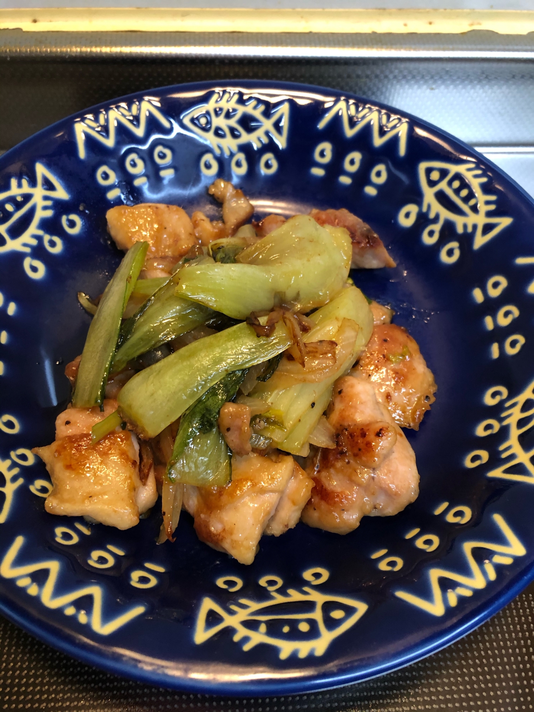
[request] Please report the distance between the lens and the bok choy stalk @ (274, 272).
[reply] about 22.9cm
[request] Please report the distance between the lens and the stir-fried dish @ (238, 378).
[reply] about 21.5cm
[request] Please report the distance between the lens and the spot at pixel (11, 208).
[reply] about 26.3cm
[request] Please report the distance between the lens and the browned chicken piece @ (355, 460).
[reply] about 22.9cm
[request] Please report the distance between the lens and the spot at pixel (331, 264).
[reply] about 24.5cm
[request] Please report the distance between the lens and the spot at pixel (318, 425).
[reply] about 23.3cm
